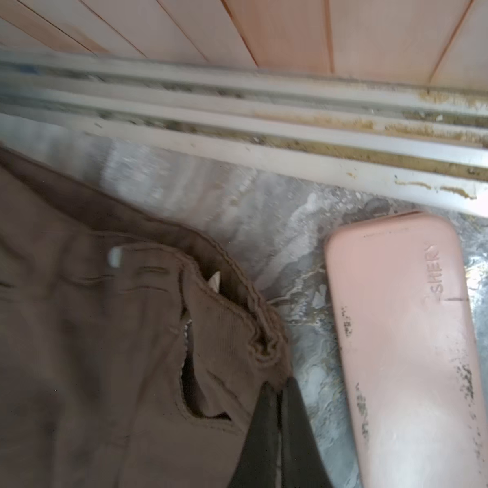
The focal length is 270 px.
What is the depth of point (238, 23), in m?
0.19
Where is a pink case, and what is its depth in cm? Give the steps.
Pixel: (395, 266)
Opposite edges: (343, 366), (475, 345)
Apparent size = sqrt((475 - 343)**2 + (366 - 345)**2) = 134 px
Actual size ~ 6.6 cm
Depth = focal length * actual size / apparent size = 270 * 6.6 / 134 = 13.3 cm
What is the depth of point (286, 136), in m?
0.21
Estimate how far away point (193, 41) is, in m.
0.22
